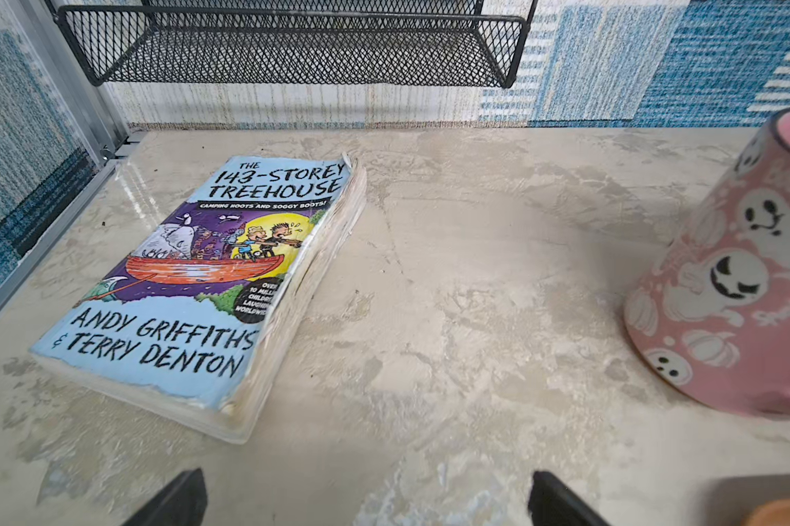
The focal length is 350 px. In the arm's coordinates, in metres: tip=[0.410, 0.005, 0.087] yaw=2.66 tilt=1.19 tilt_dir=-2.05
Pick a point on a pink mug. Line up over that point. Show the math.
Pink mug: at (750, 314)
Spot straight below the gripper: (364, 509)
Offset right in the picture ≈ 0.167 m
Offset up in the picture ≈ 0.054 m
Picture right, in the arm's axes = (cos(yaw), sin(yaw)) = (cos(2.66), sin(2.66)) = (-0.886, 0.463)
Picture up, in the arm's axes = (-sin(yaw), cos(yaw)) = (-0.463, -0.886)
Move = offset right · picture right + offset up · picture up = 0.167 · (-0.886, 0.463) + 0.054 · (-0.463, -0.886) = (-0.173, 0.029) m
New position = tip + move = (0.410, 0.005) + (-0.173, 0.029) = (0.237, 0.034) m
Distance to move = √((-0.173)² + 0.029²) = 0.175 m
Lined up before the move (within 0.02 m)? 0.175 ≥ 0.02, so no
